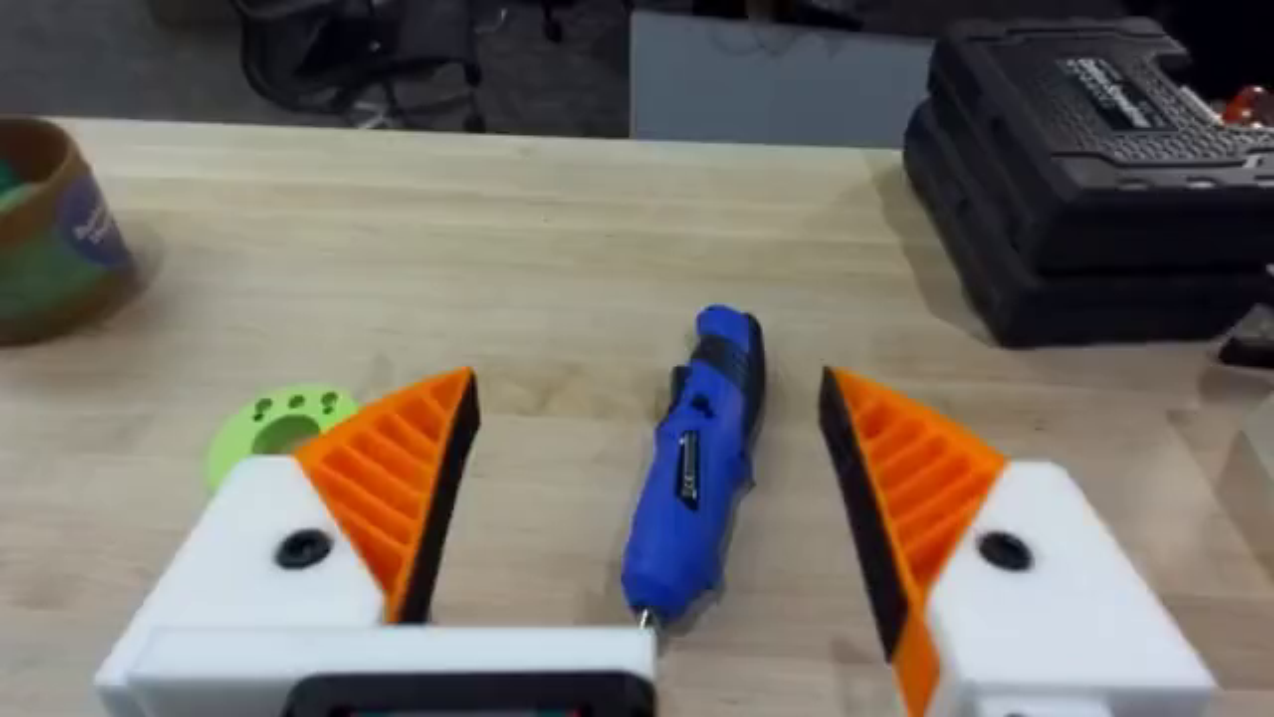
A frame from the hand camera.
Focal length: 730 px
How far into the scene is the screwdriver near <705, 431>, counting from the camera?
40.1 centimeters
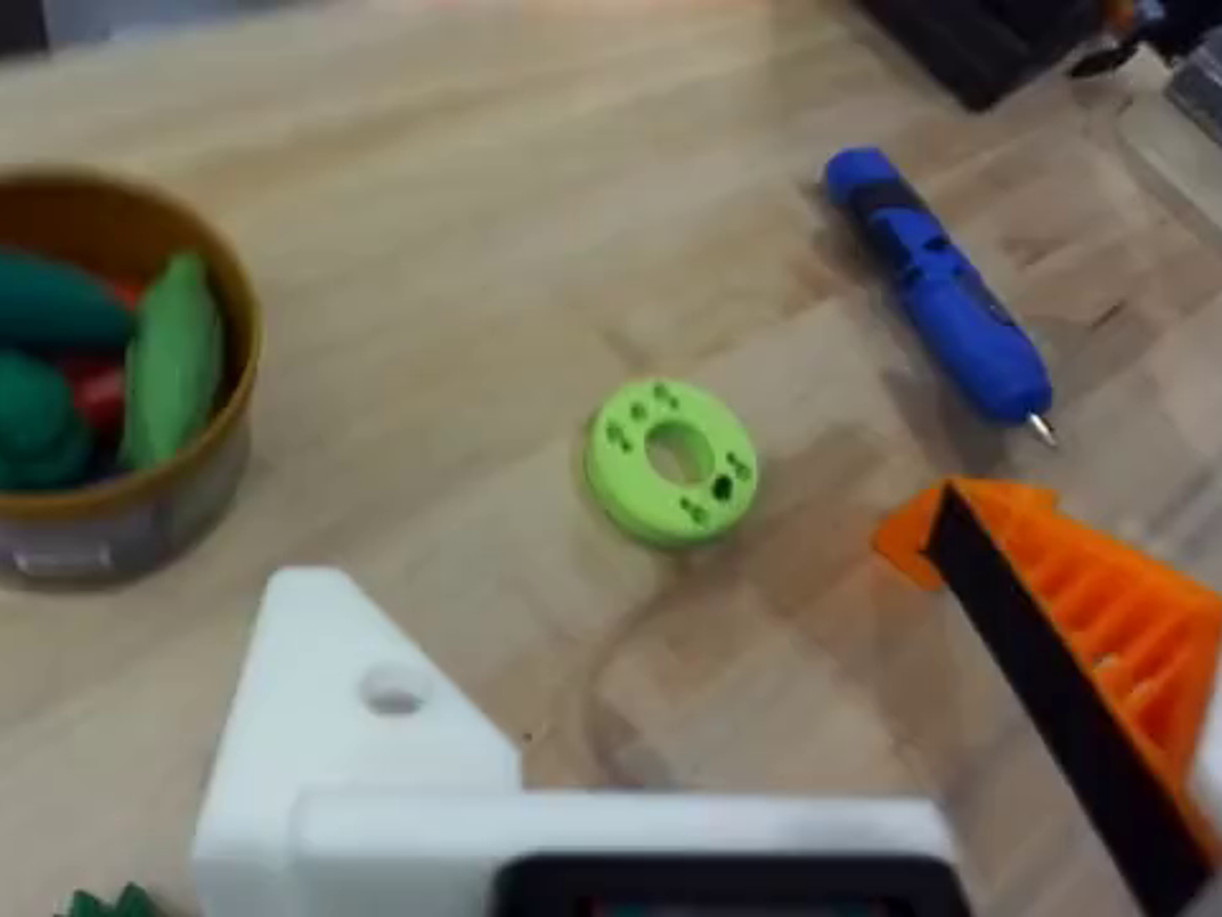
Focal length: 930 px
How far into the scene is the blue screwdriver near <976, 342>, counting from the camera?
54.1 centimeters
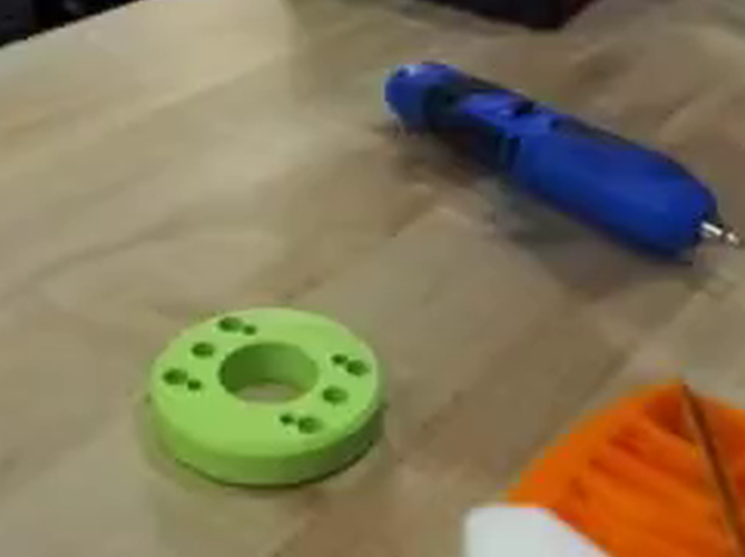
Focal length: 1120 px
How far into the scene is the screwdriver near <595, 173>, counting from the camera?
54.8 centimeters
